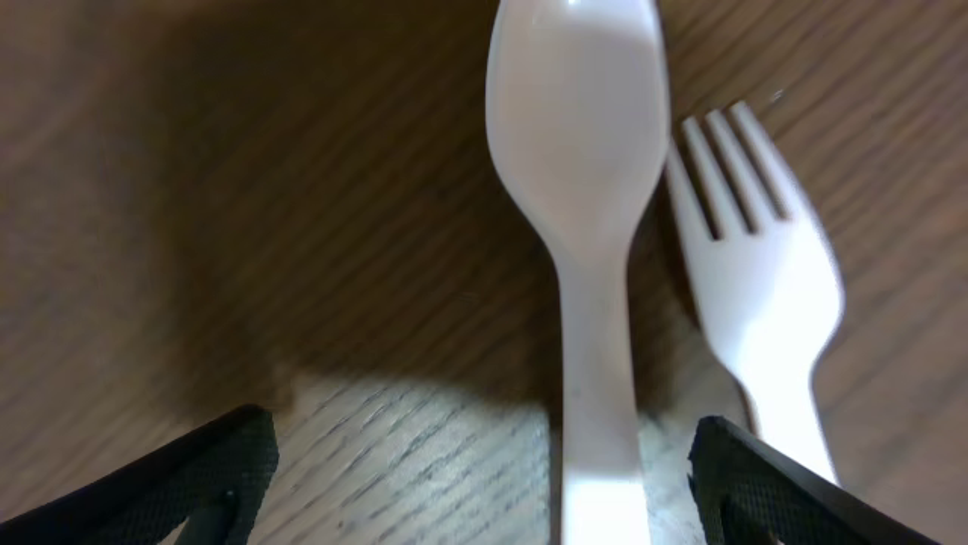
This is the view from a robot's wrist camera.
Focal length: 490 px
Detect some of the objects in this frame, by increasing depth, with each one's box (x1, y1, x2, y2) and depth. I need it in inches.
1. white plastic spoon: [486, 0, 670, 545], 3.5 in
2. white plastic fork: [667, 103, 844, 484], 3.7 in

